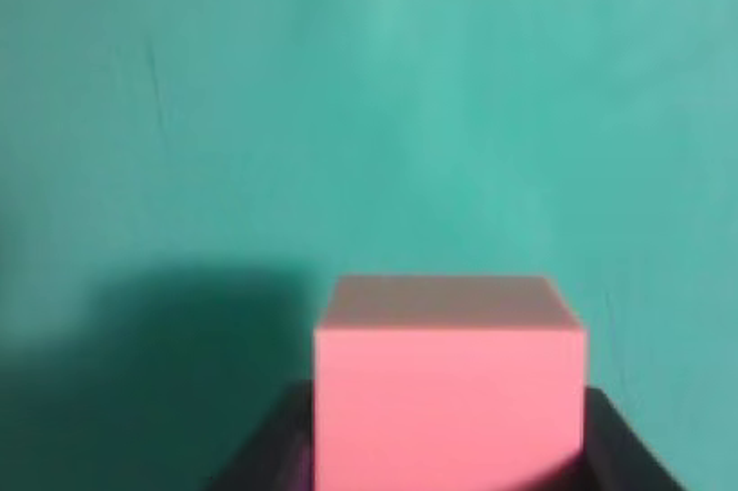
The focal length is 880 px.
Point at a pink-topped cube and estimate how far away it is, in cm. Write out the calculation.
Location: (449, 374)
Opposite edges: (314, 428), (582, 428)
Size in the image = 582 - 314 = 268 px
Physical size: about 3.0 cm
Distance from the camera = focal length * physical size / size in the image = 880 * 3.0 / 268 = 9.9 cm
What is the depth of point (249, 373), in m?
0.220
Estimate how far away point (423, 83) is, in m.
0.198
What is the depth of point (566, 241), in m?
0.197
